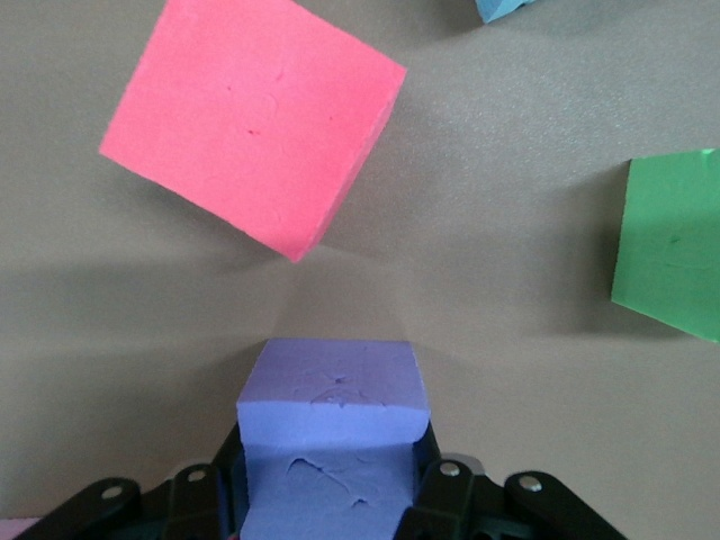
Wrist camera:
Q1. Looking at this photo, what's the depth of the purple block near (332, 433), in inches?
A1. Estimated at 5.1in.

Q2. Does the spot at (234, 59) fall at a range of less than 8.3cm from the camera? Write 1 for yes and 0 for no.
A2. 0

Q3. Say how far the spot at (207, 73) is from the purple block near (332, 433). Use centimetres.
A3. About 10.5cm, straight-line.

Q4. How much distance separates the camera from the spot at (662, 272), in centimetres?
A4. Approximately 15.1cm.

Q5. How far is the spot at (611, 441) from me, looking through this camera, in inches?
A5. I'd estimate 7.6in.

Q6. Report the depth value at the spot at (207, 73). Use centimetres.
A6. Its depth is about 11.1cm.

